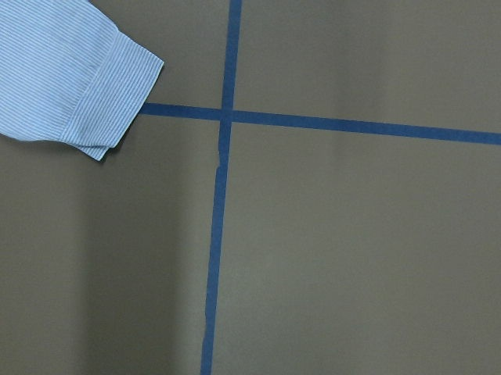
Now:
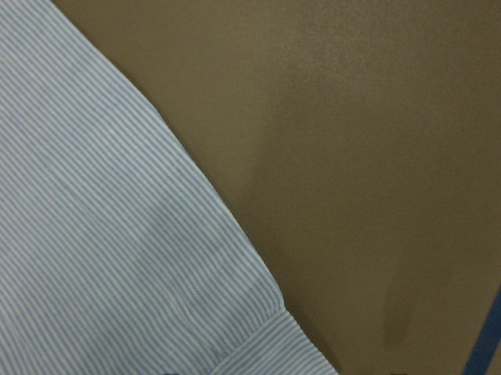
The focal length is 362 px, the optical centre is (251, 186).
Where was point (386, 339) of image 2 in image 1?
[177, 32]
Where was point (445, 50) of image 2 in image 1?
out of view
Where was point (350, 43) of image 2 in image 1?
out of view
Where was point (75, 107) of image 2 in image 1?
out of view
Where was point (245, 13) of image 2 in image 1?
out of view
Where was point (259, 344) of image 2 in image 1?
[113, 55]
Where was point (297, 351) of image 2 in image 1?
[133, 52]
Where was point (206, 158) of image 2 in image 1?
out of view
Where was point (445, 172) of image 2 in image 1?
out of view
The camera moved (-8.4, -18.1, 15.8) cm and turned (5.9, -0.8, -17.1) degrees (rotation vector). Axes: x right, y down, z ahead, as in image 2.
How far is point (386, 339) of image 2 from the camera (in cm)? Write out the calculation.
Match in image 1: (177, 32)
Lens distortion: small
Corrected for the turn = (177, 32) rotated by (-5.9, 0.8, 17.1) degrees = (226, 61)
Parallax in y = 61 - 339 = -278 px
Pixels from centre = 61 - 186 = -125 px
Depth = (focal length * move down - pixels from centre * move ahead) / parallax = (362 * (-18.1) - (-125) * 15.8) / (-278) = (-6552.2 - (-1975)) / (-278) = -4577.2 / (-278) = 16.5 cm
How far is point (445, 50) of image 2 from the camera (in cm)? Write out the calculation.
Match in image 1: out of view, so can't triangulate
Estimated depth: about 16.3 cm
